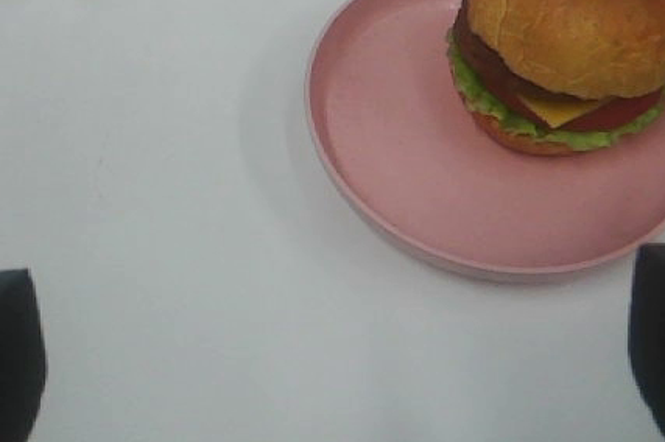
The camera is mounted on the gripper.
from the fingertips, is the round pink plate near (x=402, y=137) under 8.1 in away
a: No b: Yes
Answer:
a
Is the burger near (x=573, y=42) at a distance of less than 21 in from the tips of the gripper fingers?
a: Yes b: No
Answer:
a
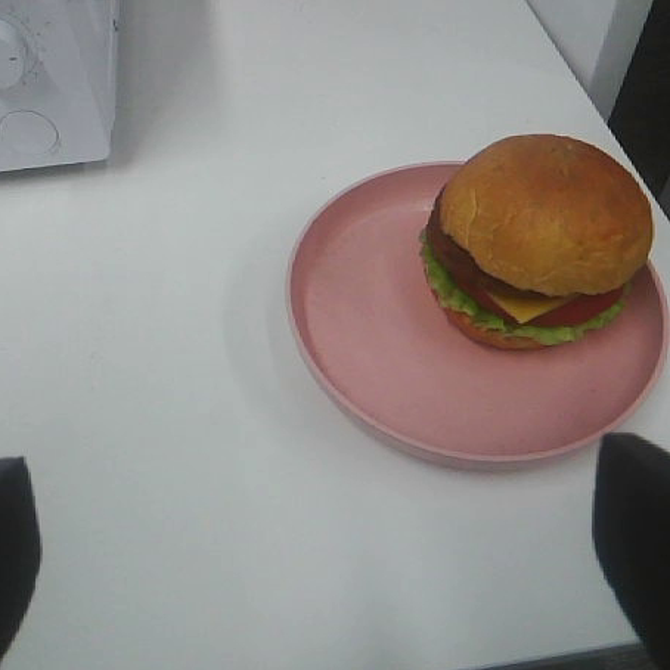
from the fingertips, is the pink plate near (x=380, y=323) under 19 in away
a: No b: Yes
Answer:
b
